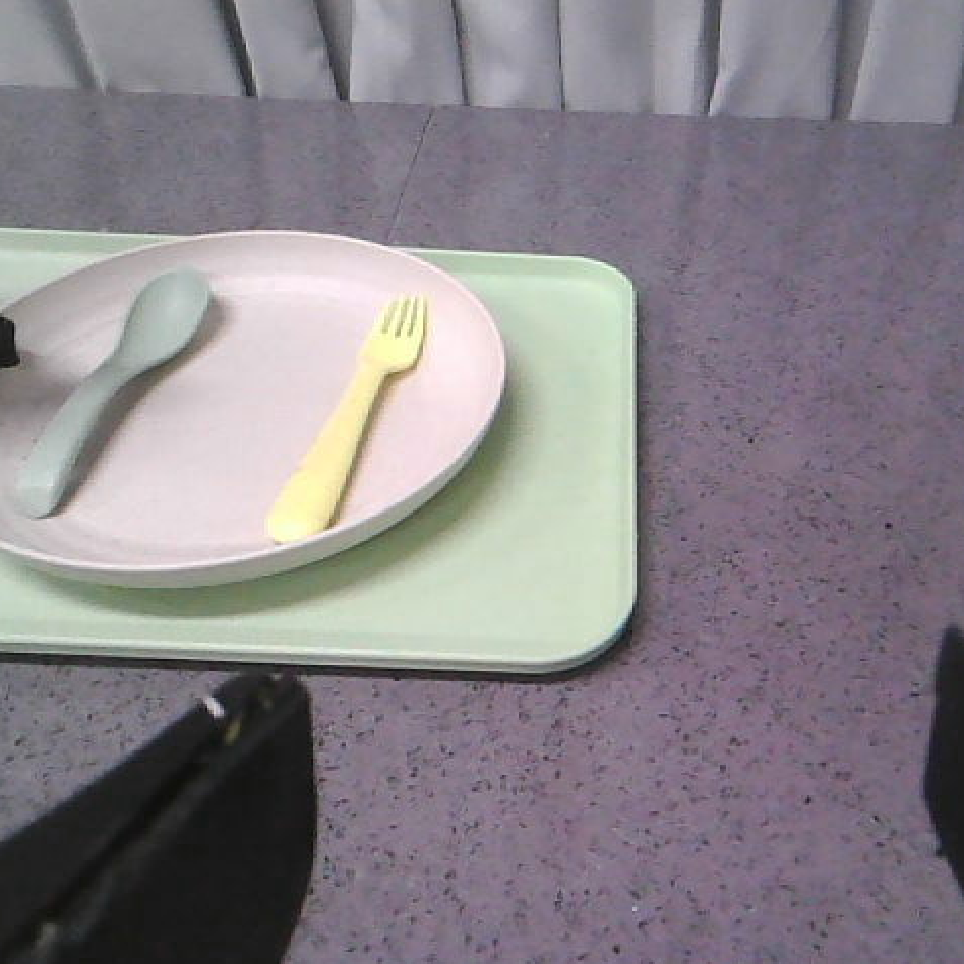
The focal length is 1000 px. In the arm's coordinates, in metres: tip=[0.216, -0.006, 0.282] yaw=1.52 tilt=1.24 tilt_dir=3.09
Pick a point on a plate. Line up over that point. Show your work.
Plate: pixel (204, 440)
Where the gripper would land: below the picture
Offset right in the picture ~ -0.164 m
Offset up in the picture ~ 0.254 m
Picture right, in the arm's axes = (cos(yaw), sin(yaw)) = (cos(1.52), sin(1.52)) = (0.051, 0.999)
Picture up, in the arm's axes = (-sin(yaw), cos(yaw)) = (-0.999, 0.051)
Move = offset right * picture right + offset up * picture up = -0.164 * (0.051, 0.999) + 0.254 * (-0.999, 0.051) = (-0.262, -0.151) m
New position = tip + move = (0.216, -0.006) + (-0.262, -0.151) = (-0.046, -0.157) m
Length of the move = sqrt((-0.262)**2 + (-0.151)**2) = 0.302 m
Lined up already (within 0.02 m)? 0.302 >= 0.02, so no
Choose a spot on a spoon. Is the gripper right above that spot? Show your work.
Spoon: pixel (163, 318)
Where the gripper would land: below the picture
Offset right in the picture ~ -0.202 m
Offset up in the picture ~ 0.329 m
Picture right, in the arm's axes = (cos(yaw), sin(yaw)) = (cos(1.52), sin(1.52)) = (0.051, 0.999)
Picture up, in the arm's axes = (-sin(yaw), cos(yaw)) = (-0.999, 0.051)
Move = offset right * picture right + offset up * picture up = -0.202 * (0.051, 0.999) + 0.329 * (-0.999, 0.051) = (-0.339, -0.185) m
New position = tip + move = (0.216, -0.006) + (-0.339, -0.185) = (-0.123, -0.191) m
Length of the move = sqrt((-0.339)**2 + (-0.185)**2) = 0.386 m
Lined up (within 0.02 m)? 0.386 >= 0.02, so no
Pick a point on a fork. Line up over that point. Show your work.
Fork: pixel (308, 501)
Where the gripper would land: below the picture
Offset right in the picture ~ -0.113 m
Offset up in the picture ~ 0.214 m
Picture right, in the arm's axes = (cos(yaw), sin(yaw)) = (cos(1.52), sin(1.52)) = (0.051, 0.999)
Picture up, in the arm's axes = (-sin(yaw), cos(yaw)) = (-0.999, 0.051)
Move = offset right * picture right + offset up * picture up = -0.113 * (0.051, 0.999) + 0.214 * (-0.999, 0.051) = (-0.220, -0.102) m
New position = tip + move = (0.216, -0.006) + (-0.220, -0.102) = (-0.004, -0.108) m
Length of the move = sqrt((-0.220)**2 + (-0.102)**2) = 0.242 m
Lined up already (within 0.02 m)? 0.242 >= 0.02, so no
